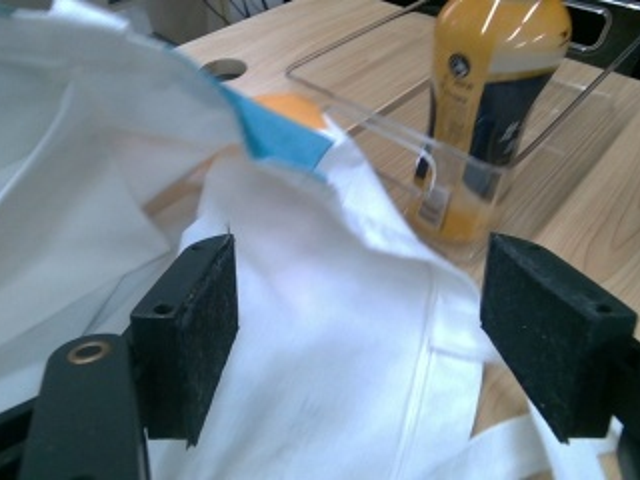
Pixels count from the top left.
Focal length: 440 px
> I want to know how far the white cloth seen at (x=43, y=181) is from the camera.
22.1 cm or so.
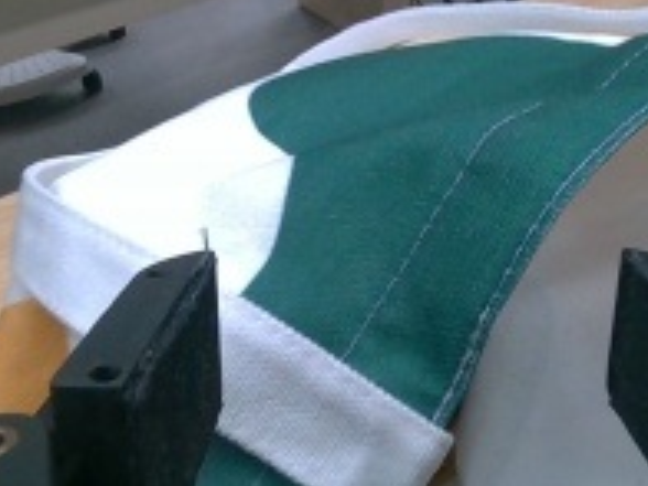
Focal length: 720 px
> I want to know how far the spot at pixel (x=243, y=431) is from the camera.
14.2 cm or so.
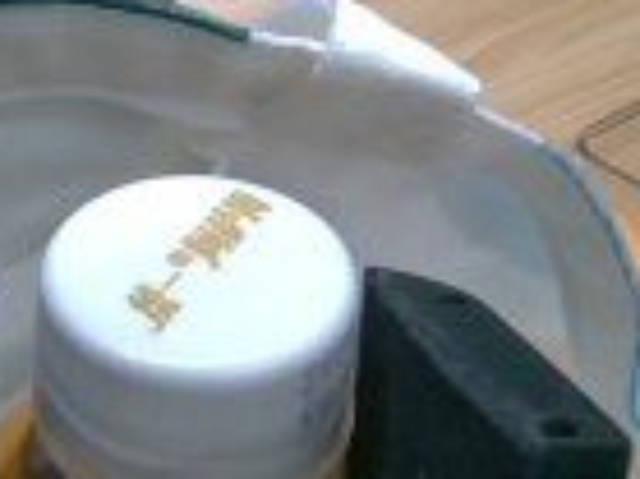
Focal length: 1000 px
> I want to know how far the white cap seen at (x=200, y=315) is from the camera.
7.8 cm or so.
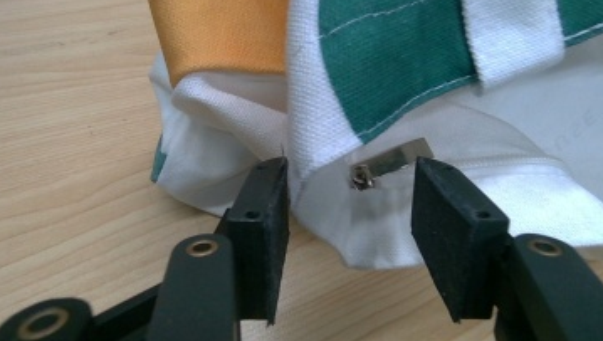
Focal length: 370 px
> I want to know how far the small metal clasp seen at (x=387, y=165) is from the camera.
12.8 cm or so.
